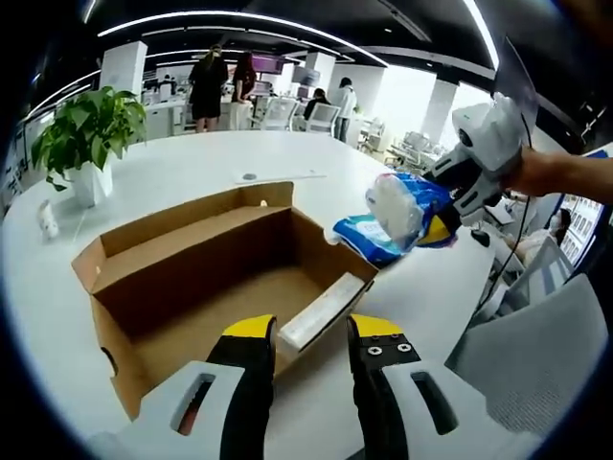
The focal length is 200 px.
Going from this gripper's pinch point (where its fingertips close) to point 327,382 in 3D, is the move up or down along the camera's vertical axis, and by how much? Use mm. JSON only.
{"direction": "down", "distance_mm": 127}

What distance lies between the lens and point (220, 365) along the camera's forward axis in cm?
5.6

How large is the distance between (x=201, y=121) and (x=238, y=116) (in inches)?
20.65

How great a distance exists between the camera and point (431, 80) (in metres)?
3.26

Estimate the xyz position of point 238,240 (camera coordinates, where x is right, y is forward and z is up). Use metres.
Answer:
(-0.095, 0.240, -0.015)

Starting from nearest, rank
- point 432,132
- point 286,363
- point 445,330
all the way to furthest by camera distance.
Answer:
point 286,363 → point 445,330 → point 432,132

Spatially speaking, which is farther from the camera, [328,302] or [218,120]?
[218,120]

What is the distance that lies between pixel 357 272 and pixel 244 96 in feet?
9.57

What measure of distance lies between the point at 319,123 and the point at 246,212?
3.00 metres

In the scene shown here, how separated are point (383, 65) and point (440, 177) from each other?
6.10m

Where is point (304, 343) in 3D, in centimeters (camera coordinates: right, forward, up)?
(-0.9, 16.4, -10.5)

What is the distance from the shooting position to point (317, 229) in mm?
263

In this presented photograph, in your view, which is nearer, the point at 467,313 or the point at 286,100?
the point at 467,313

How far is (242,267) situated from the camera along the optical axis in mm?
270

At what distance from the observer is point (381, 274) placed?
1.125 feet

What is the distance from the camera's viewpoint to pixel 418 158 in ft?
10.77

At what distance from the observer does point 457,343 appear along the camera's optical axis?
0.777 feet

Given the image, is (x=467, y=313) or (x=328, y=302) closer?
(x=328, y=302)

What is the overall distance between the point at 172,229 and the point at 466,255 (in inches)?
27.75

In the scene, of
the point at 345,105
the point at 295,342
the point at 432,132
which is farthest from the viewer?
the point at 432,132

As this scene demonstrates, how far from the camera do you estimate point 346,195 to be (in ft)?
1.82

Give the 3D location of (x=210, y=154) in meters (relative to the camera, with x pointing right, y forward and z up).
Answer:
(-0.366, 0.614, 0.259)

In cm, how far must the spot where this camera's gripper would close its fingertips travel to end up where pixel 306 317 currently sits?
7.2

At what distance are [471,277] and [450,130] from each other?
4599 mm

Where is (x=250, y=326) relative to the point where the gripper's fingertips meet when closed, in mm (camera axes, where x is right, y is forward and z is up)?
(-29, -37, 2)

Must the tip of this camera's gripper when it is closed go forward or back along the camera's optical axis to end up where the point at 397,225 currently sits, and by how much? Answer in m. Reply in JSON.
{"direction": "forward", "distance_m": 0.076}

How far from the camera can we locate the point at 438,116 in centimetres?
348.1
